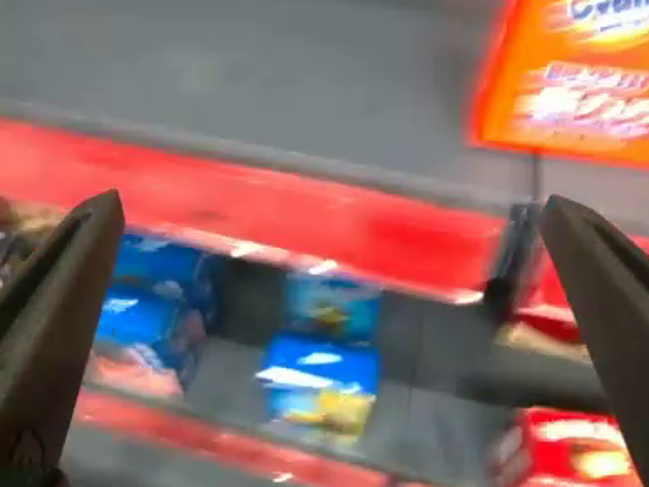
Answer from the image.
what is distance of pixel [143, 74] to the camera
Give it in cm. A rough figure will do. 28 cm
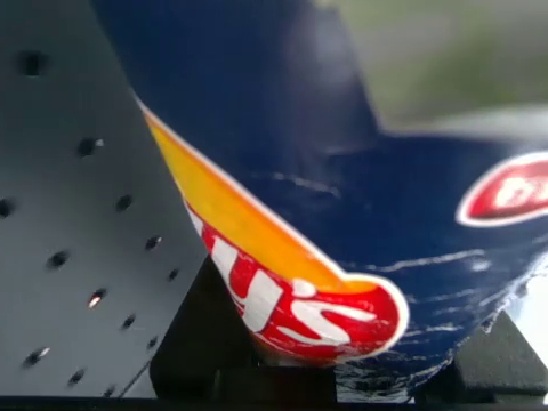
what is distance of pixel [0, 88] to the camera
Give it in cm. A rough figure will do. 8 cm
